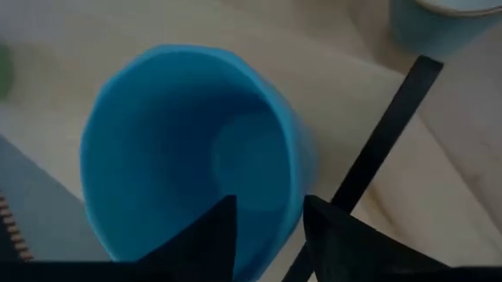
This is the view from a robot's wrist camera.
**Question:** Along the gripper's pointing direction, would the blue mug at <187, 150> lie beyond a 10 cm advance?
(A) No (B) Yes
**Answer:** A

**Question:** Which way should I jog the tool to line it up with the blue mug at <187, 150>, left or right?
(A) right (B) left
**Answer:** B

